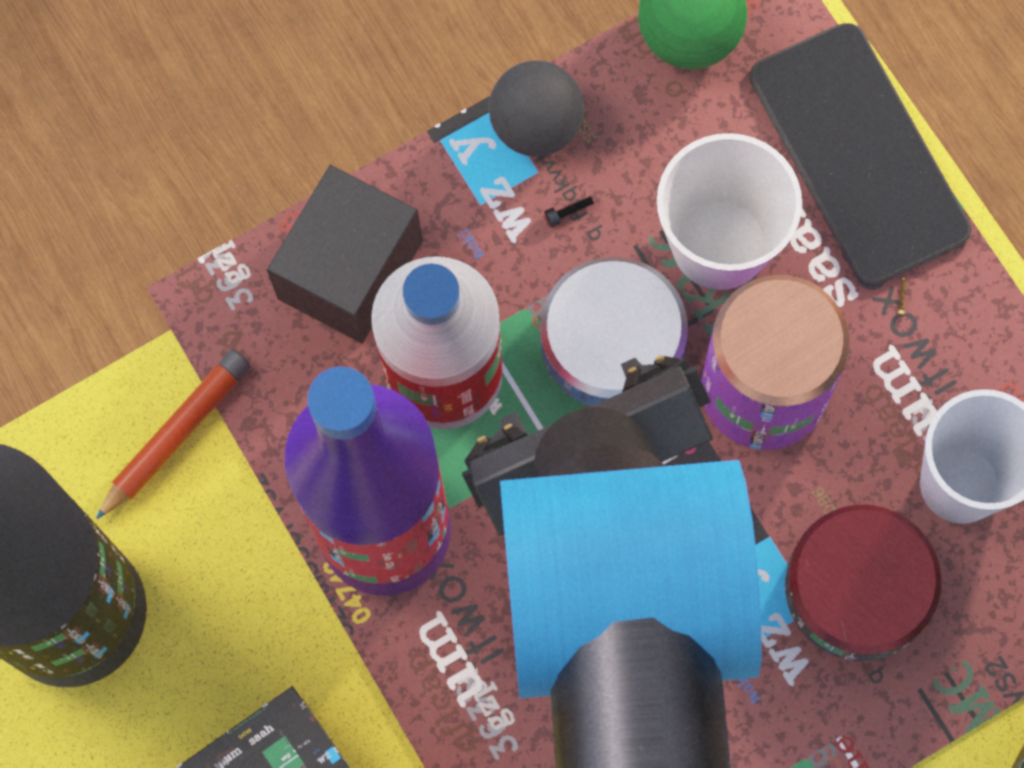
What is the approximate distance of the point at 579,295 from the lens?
53.55 inches

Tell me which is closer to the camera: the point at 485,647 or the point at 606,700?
the point at 606,700

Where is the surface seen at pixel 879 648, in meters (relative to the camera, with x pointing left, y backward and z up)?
(-0.204, -1.306, -0.147)

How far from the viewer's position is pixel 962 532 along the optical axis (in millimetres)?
1356

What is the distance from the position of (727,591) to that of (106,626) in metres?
0.433

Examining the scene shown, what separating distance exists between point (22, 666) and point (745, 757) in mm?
403

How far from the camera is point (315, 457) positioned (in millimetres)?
1141

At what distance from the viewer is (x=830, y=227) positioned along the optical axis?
140.0 centimetres

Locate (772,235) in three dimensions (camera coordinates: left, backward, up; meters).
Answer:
(-0.152, -1.378, 0.087)

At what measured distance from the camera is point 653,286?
136.1cm

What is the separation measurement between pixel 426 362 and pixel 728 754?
14.16 inches

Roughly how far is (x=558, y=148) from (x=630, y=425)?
0.315m

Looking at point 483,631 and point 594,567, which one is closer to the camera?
point 594,567

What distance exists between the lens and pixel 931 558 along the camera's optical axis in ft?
4.321

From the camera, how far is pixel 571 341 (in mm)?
1353

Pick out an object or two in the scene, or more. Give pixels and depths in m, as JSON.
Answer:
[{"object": "box", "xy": [344, 252], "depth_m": 1.344}]

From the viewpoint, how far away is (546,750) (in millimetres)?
1327
